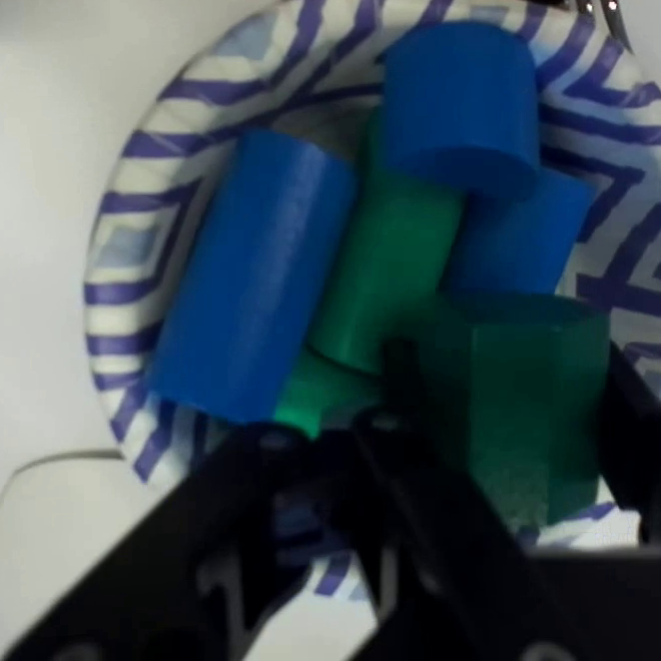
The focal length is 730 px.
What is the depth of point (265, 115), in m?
0.166
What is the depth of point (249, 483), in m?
0.107
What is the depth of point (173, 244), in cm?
16.5
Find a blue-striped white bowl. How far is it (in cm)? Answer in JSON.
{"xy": [287, 78], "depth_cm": 15.6}
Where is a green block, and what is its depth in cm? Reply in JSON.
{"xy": [406, 218], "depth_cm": 16.4}
